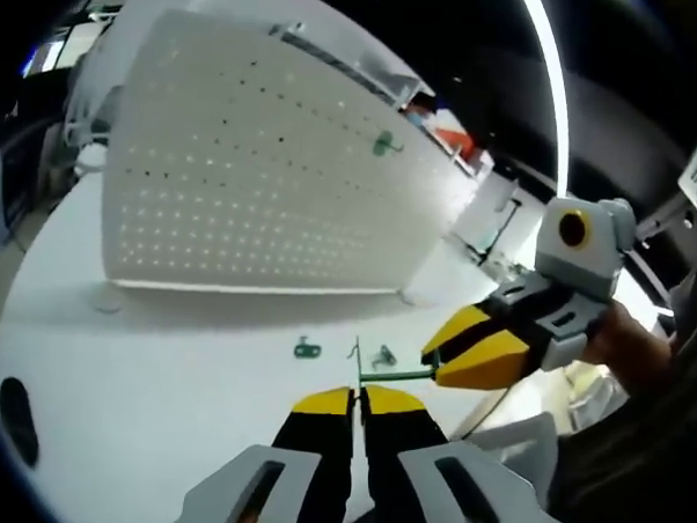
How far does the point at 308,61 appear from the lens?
22.2 centimetres

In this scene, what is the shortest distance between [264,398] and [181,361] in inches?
4.57

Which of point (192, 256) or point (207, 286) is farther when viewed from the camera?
point (207, 286)

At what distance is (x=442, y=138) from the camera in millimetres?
3687

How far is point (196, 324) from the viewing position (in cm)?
29.3

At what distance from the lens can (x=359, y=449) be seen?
9.79 inches

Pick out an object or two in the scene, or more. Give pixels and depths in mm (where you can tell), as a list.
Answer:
- slim green hook assembly (397, 376)
- white table (153, 369): 201 mm
- white pegboard (257, 184): 302 mm

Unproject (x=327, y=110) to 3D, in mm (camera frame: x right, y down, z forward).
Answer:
(-29, -200, 281)

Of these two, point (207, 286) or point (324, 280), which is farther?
point (324, 280)

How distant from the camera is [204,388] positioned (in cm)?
22.6

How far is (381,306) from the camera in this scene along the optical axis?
1.938 ft

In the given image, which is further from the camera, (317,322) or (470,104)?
(470,104)

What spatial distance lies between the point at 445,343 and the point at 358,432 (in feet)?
0.810

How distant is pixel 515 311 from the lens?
0.421 feet

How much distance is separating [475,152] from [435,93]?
1709 mm

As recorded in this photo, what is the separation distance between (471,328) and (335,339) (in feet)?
1.068

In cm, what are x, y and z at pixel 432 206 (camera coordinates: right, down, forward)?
(19.2, -12.8, 53.5)

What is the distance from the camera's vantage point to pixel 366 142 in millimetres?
345
